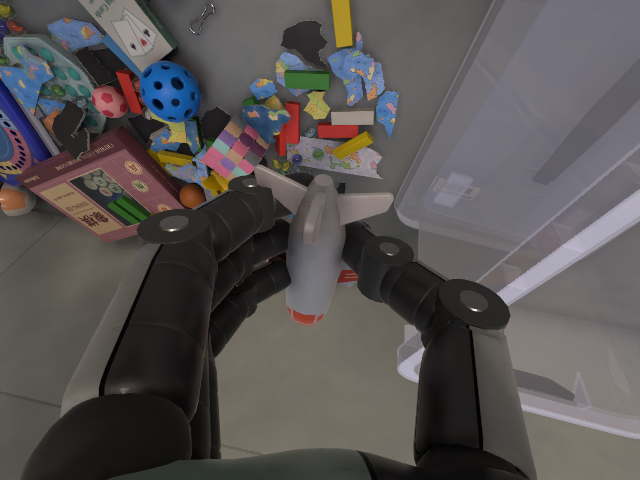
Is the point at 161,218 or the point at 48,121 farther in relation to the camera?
the point at 48,121

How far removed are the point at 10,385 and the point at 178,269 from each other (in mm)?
598

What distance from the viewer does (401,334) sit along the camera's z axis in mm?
527

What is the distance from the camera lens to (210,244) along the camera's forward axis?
0.078 m

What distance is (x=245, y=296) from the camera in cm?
12.4

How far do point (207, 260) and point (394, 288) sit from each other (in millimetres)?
63

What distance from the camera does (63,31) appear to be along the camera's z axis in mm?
341

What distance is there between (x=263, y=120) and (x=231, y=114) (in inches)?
2.13

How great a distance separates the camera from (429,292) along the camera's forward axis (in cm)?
9.6

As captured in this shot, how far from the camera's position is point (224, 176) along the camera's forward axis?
39.0 centimetres

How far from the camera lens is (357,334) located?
0.521 meters

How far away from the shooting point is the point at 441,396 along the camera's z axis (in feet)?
0.219

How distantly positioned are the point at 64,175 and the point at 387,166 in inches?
19.44

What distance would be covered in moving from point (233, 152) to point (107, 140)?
0.196m

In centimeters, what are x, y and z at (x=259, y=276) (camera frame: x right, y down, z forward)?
(-2.7, 1.7, 13.2)

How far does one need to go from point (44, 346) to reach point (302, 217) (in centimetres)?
59.4

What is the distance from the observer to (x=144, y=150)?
1.434ft

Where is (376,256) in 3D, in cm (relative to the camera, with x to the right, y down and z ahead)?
(2.1, 0.6, 10.8)

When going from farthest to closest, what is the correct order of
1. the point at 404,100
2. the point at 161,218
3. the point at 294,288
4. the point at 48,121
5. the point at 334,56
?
the point at 48,121, the point at 404,100, the point at 334,56, the point at 294,288, the point at 161,218

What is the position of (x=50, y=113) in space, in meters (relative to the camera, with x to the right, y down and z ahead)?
(-0.385, -0.181, 0.415)

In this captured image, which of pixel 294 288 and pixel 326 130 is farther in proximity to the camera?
pixel 326 130

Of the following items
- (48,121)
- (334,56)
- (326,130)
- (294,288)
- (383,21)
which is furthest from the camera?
(48,121)
